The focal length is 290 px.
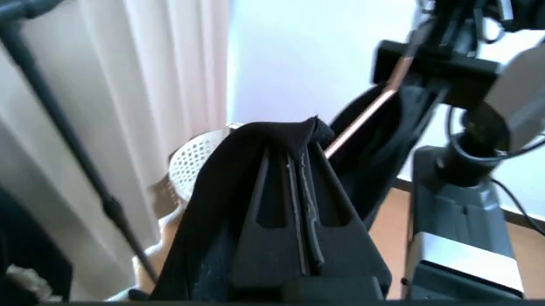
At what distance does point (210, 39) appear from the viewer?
3.397 feet

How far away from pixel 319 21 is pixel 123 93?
85.2cm

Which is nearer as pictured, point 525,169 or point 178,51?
point 178,51

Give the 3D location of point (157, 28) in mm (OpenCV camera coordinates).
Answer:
(-313, -341, 771)

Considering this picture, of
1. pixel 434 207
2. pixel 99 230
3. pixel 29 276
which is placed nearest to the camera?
pixel 29 276

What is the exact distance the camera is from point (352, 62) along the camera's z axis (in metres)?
1.279

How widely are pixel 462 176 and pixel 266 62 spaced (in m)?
1.109

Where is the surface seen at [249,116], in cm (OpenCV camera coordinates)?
(-13.6, -21.8, 170.4)

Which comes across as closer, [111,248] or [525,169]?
[111,248]

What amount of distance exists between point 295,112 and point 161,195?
2.674 feet

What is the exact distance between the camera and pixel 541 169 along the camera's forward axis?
4.420 ft

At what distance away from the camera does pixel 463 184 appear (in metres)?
0.517

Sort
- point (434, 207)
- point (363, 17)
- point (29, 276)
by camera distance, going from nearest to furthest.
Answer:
point (29, 276), point (434, 207), point (363, 17)

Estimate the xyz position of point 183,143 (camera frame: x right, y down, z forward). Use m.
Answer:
(-0.383, -0.040, 1.221)

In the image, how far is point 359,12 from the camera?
113.1cm

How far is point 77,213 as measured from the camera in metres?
0.733

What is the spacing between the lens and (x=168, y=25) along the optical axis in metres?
0.805

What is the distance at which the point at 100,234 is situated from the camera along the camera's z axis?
854mm

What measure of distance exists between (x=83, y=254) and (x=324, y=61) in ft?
3.894

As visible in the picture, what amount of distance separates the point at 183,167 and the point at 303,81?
722 millimetres

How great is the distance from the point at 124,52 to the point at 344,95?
3.305 ft

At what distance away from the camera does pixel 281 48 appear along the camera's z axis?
1349mm

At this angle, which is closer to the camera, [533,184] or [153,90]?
[153,90]
